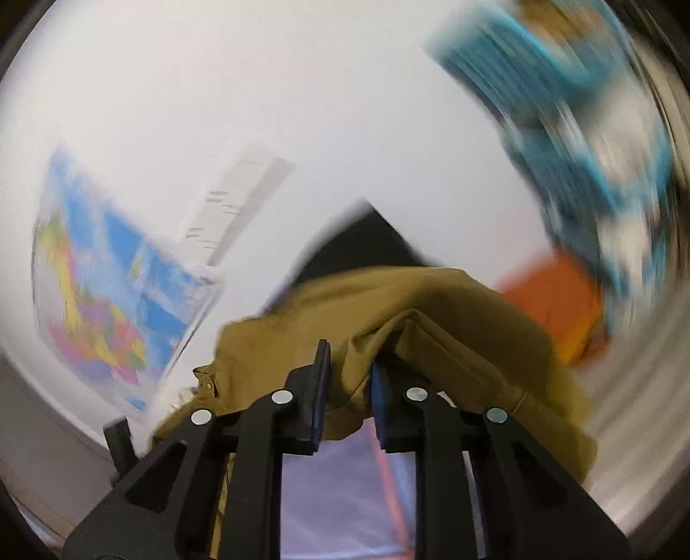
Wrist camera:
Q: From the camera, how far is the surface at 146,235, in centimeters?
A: 44.7 centimeters
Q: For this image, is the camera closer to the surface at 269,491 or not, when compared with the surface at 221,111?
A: Yes
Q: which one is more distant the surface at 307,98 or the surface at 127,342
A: The surface at 127,342
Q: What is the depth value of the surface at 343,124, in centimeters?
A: 41.4 centimeters
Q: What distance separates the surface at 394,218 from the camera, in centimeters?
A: 48.3 centimeters
